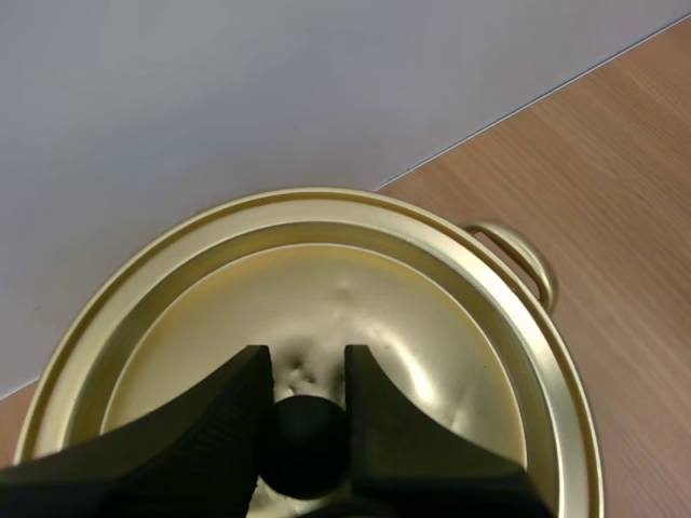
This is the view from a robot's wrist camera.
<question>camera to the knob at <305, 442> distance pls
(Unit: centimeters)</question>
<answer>10.9 cm.</answer>
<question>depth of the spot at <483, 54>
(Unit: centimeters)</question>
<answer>Close to 22.1 cm.</answer>
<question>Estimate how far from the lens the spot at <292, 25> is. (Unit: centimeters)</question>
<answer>Around 14.1 cm.</answer>
